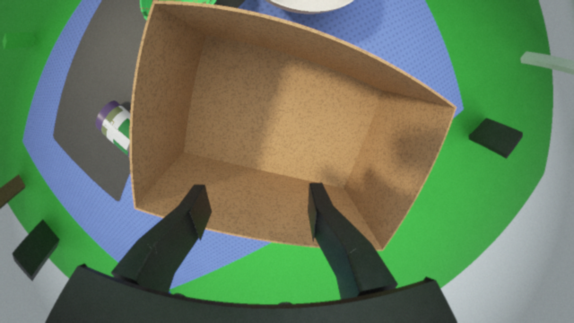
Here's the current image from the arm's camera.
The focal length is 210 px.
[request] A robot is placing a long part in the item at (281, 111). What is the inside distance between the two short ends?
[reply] 27 centimeters
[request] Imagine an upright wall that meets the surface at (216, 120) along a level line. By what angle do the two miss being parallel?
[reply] 90 degrees
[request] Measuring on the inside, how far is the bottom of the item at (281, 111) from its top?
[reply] 15 centimeters
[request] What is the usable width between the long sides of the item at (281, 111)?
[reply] 17 centimeters
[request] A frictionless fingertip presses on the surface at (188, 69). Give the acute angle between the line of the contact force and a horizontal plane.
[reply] 0 degrees
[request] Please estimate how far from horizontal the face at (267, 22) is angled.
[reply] 89 degrees
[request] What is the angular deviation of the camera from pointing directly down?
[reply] 24 degrees
